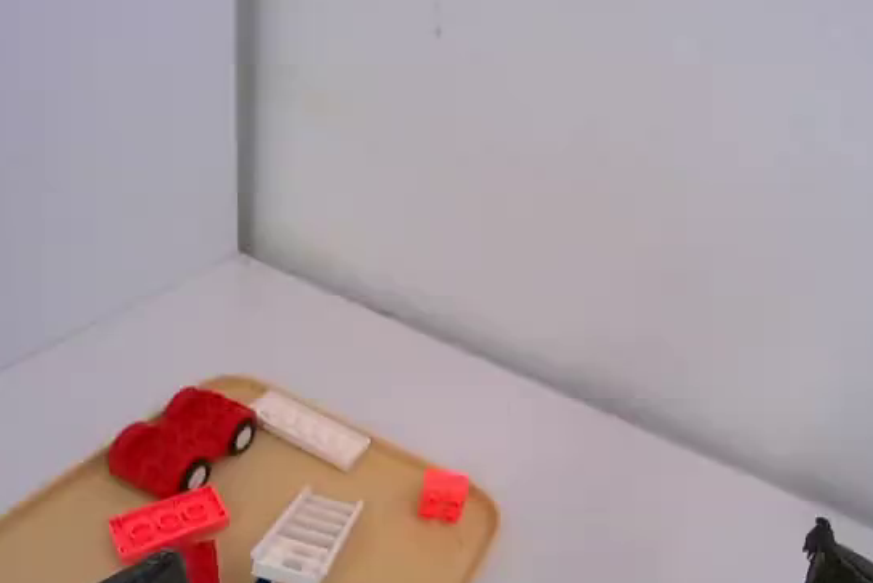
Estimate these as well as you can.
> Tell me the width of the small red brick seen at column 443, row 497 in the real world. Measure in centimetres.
3.3
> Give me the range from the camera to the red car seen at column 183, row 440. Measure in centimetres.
42.9
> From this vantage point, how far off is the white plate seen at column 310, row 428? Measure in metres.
0.490
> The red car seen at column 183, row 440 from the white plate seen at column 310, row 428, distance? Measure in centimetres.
9.3
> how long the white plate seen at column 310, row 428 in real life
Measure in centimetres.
9.9
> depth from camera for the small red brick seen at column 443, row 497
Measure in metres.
0.445
